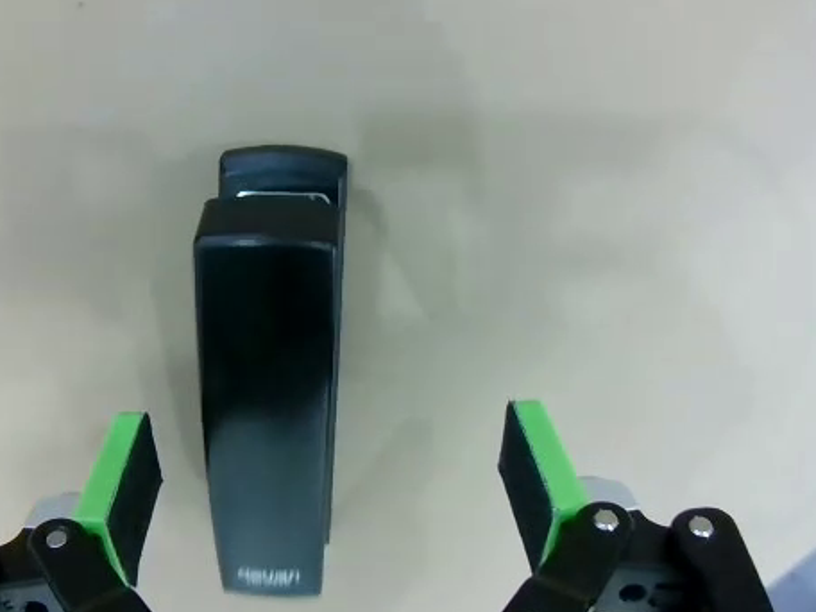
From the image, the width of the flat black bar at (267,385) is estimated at 3 cm.
